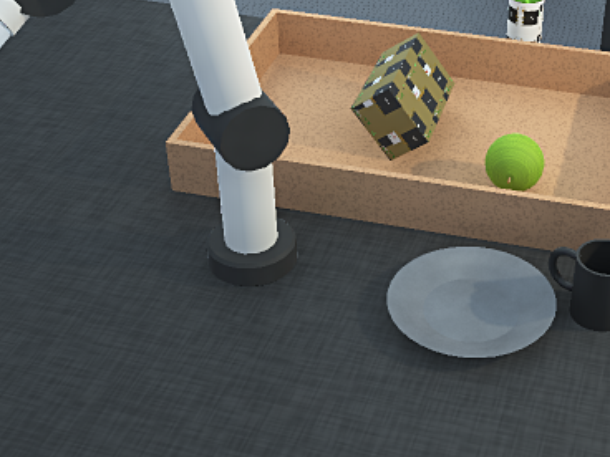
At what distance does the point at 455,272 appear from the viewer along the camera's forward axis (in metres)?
1.331

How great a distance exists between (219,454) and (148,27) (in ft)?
3.117

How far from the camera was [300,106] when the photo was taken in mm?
1660

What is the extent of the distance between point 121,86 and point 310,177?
445mm

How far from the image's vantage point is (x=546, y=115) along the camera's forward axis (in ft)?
5.302

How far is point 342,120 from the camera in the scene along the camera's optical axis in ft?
5.335

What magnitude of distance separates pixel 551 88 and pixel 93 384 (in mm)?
833

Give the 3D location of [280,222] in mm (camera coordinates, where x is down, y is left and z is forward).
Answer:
(-7, 29, 1381)

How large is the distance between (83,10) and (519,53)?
75.7 centimetres

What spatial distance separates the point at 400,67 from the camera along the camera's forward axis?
151.2 cm

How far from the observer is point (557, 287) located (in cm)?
131.1

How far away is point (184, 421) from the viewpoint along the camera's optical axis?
3.857 ft

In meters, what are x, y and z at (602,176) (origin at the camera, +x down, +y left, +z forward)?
(-0.070, -0.402, 1.485)

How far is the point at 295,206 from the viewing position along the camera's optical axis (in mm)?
1456
